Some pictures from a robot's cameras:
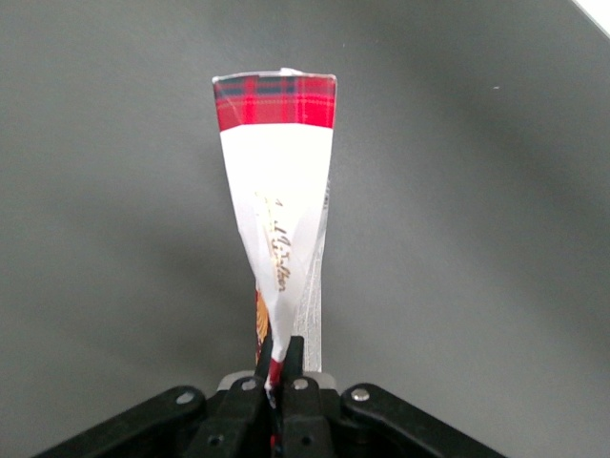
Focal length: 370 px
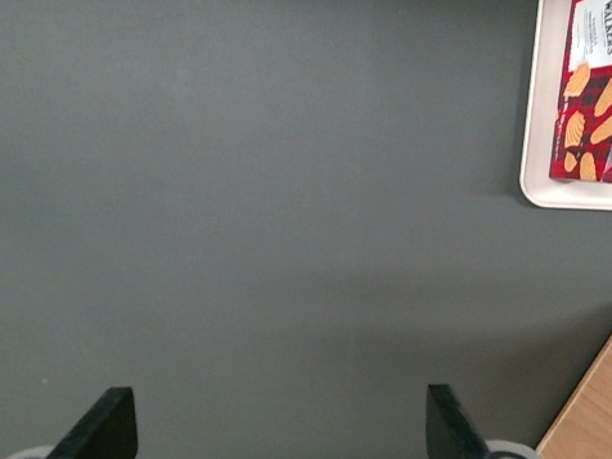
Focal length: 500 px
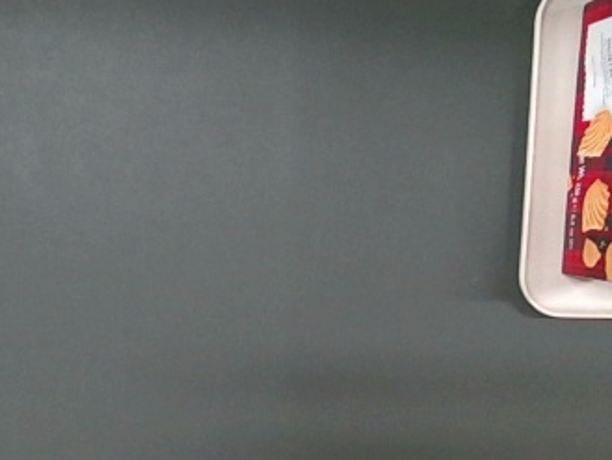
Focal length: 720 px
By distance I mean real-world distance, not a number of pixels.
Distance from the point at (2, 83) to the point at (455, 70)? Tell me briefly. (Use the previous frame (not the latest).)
51.3 cm or so.

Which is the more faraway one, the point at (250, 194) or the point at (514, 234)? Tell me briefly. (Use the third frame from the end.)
The point at (514, 234) lies farther out.

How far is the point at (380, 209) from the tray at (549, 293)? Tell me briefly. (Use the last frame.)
About 15.5 cm, straight-line.

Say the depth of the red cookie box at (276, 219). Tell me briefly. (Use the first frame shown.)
Looks like 12.6 cm.

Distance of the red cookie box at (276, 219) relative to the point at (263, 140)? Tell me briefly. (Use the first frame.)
Around 2.8 cm, point to point.

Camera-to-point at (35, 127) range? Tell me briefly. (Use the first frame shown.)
Around 26.6 cm.

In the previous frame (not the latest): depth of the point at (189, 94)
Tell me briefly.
Close to 56.9 cm.

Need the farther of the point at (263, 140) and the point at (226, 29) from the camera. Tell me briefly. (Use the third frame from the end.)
Farther: the point at (226, 29)

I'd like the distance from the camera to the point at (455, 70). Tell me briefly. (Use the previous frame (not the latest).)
I'd say 56.6 cm.

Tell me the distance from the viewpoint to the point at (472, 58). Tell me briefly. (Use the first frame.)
The point at (472, 58) sits about 29.2 cm away.

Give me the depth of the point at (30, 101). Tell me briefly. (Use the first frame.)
I'd say 26.4 cm.

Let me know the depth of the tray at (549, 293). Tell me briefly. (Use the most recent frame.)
61.1 cm or so.

